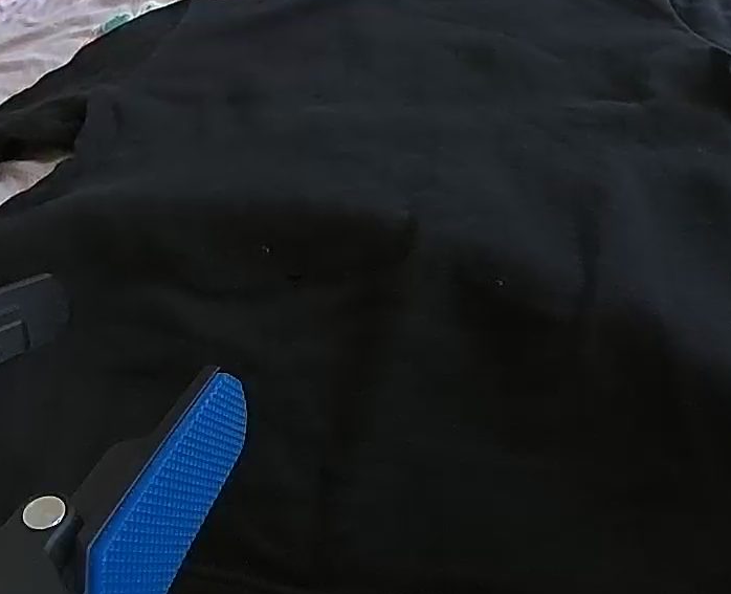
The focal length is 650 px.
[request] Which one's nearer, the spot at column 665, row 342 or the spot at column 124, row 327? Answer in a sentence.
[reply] In the comparison between the spot at column 665, row 342 and the spot at column 124, row 327, the closer to the camera is the spot at column 665, row 342.
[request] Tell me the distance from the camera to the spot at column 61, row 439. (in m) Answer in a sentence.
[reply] The spot at column 61, row 439 has a depth from the camera of 0.252 metres.
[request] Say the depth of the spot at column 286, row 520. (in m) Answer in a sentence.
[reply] The spot at column 286, row 520 is at a depth of 0.216 metres.
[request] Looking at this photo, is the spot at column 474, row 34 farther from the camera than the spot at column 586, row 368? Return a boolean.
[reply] true
